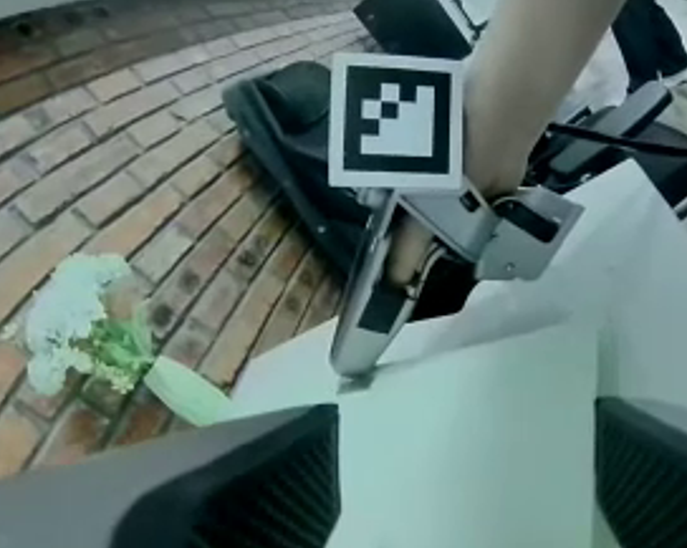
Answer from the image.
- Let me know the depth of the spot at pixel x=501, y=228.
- ~19.7 cm
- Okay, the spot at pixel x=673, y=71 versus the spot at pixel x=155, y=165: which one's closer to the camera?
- the spot at pixel x=155, y=165
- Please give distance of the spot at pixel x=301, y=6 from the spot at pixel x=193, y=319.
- ~131.8 cm
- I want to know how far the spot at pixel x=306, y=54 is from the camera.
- ~121.2 cm
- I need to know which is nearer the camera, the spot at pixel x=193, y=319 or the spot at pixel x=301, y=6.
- the spot at pixel x=193, y=319
